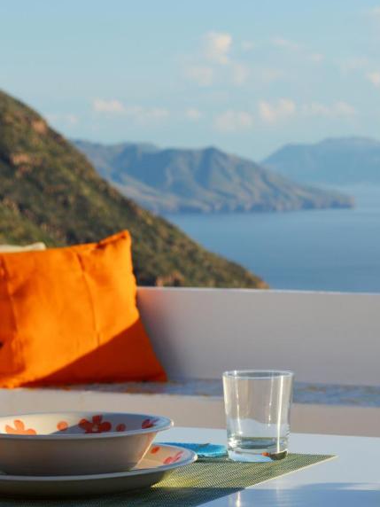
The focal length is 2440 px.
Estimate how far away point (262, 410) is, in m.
2.448
